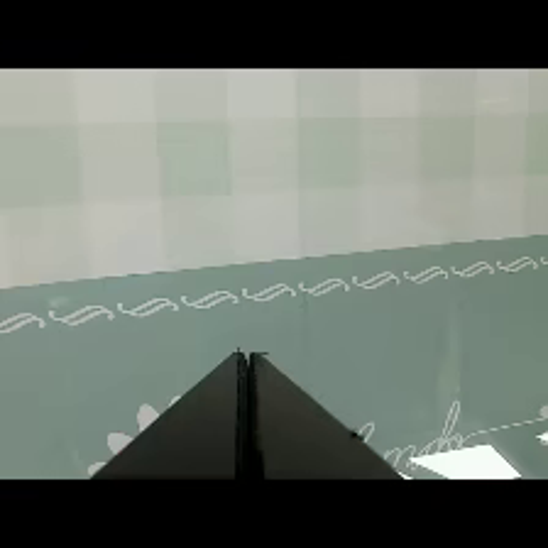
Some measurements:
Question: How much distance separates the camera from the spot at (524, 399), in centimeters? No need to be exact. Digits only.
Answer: 41

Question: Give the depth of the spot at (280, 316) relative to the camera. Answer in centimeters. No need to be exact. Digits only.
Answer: 34

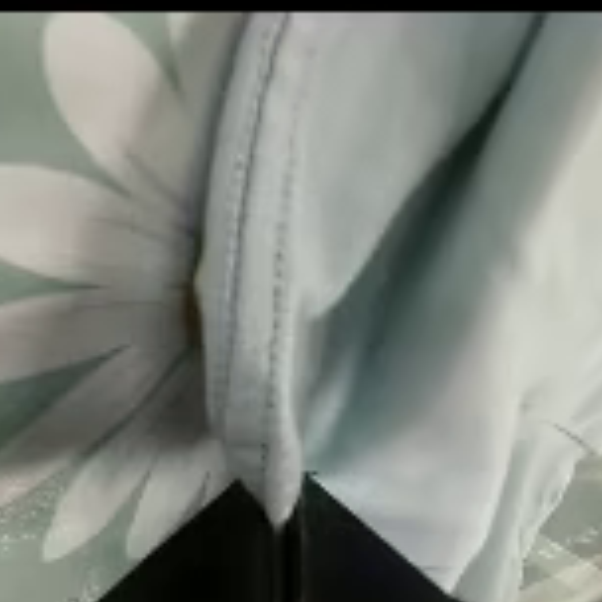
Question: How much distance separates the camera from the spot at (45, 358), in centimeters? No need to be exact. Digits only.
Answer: 13

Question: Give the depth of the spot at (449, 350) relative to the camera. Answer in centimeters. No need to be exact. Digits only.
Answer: 19

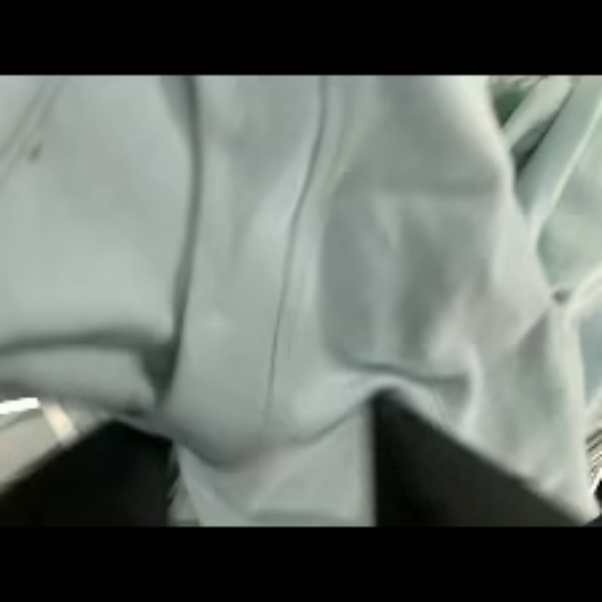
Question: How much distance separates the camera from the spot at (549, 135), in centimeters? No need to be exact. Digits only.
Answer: 29

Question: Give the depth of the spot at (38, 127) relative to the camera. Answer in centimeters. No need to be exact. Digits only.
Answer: 13

